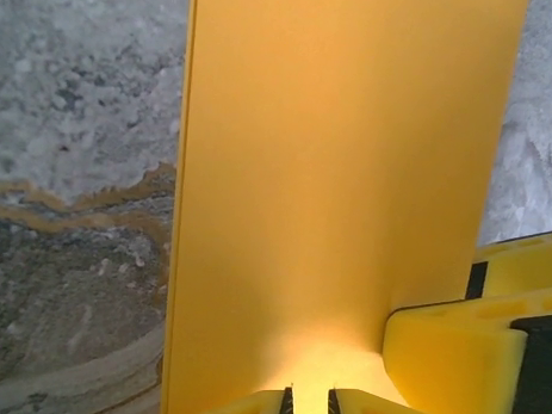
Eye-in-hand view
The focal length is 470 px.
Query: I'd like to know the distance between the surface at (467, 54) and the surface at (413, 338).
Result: 0.066 m
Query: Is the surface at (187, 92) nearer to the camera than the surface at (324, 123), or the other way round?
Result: the surface at (187, 92)
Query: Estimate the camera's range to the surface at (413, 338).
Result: 0.102 m
